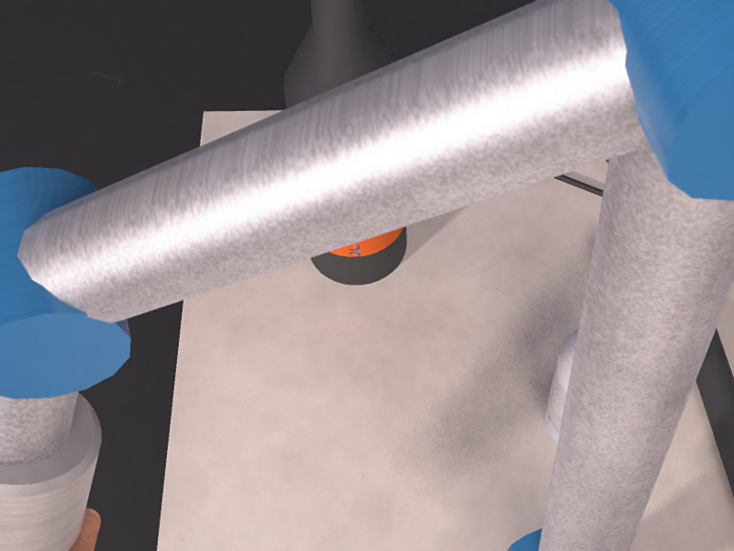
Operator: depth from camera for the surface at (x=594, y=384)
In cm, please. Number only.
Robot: 40.1
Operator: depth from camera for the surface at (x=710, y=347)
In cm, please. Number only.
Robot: 81.6
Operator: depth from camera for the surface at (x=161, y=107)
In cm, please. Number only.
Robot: 186.3
